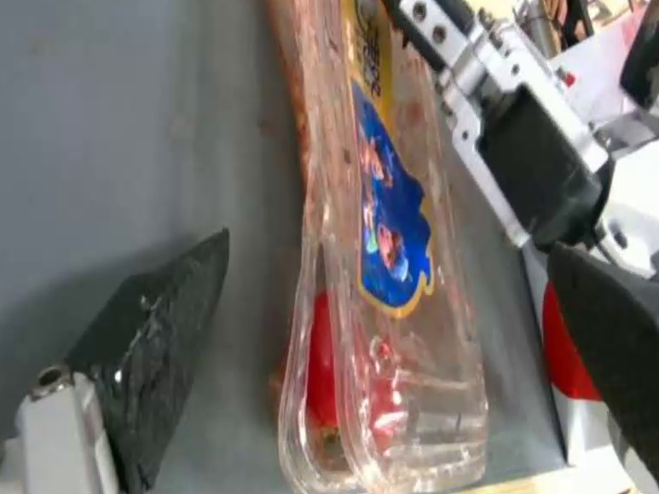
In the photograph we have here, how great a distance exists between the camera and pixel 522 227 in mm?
147

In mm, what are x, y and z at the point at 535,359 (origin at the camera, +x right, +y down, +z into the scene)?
(171, 70, 330)

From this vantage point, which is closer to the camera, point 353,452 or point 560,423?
point 353,452

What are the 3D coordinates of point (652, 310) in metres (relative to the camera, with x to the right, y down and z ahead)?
(0.068, 0.010, 0.082)

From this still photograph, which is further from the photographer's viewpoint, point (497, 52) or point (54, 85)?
point (497, 52)

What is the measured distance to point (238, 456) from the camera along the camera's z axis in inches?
4.67

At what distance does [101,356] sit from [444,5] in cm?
13.5

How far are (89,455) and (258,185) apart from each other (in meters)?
0.10

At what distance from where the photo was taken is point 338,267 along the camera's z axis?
0.12m

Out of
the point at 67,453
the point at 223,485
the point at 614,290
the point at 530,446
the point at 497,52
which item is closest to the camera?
the point at 67,453

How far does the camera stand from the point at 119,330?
8.3 cm

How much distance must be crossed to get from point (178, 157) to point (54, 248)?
0.136 ft

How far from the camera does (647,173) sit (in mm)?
138

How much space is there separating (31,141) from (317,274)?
7.3 cm

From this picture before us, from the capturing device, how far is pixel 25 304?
3.58 inches

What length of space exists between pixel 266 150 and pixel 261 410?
0.07m

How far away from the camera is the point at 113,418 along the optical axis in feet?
0.25

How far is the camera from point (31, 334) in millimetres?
91

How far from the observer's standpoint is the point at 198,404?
0.11m

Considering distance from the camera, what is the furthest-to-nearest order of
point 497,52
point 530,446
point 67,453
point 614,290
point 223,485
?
1. point 530,446
2. point 497,52
3. point 223,485
4. point 614,290
5. point 67,453

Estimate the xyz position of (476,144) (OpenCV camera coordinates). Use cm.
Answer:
(5.6, -3.0, 15.5)

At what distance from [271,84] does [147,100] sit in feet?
0.19

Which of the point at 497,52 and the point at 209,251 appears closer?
the point at 209,251
